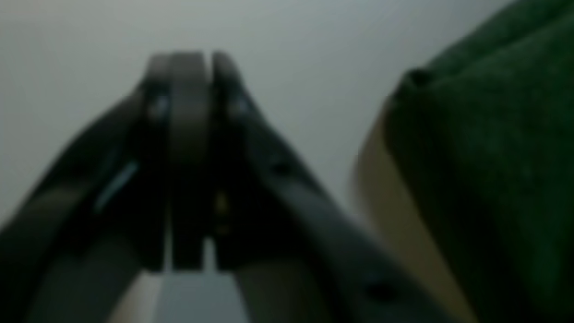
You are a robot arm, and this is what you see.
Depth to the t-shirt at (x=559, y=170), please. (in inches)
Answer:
The t-shirt at (x=559, y=170) sits about 5.9 in away.
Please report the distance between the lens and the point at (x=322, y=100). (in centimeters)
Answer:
I'd say 15.3 cm.
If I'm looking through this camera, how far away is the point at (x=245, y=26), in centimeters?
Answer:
It's 15.0 cm away.
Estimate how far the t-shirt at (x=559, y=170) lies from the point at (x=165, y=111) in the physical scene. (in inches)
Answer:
About 4.3 in.
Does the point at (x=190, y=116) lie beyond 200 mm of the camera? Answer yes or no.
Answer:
No.
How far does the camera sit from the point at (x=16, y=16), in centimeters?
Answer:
Maybe 13.7 cm.
